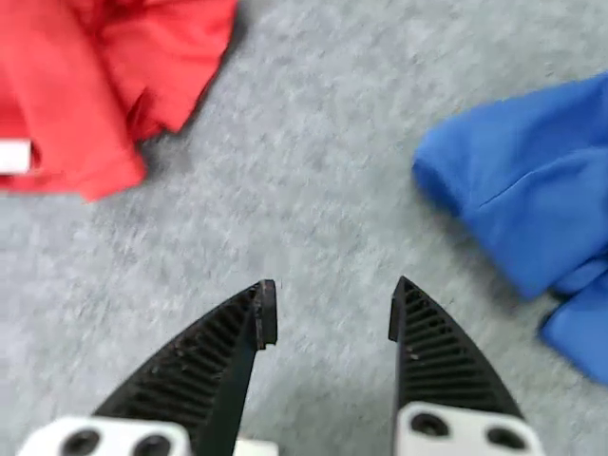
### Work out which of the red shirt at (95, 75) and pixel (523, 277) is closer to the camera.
The red shirt at (95, 75)

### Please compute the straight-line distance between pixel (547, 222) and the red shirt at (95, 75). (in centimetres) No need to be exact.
23cm

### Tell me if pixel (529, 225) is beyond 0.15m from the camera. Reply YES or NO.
YES

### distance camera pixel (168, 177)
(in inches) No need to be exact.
10in

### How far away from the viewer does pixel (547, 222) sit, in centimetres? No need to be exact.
22cm

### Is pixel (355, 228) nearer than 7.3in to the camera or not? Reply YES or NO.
NO

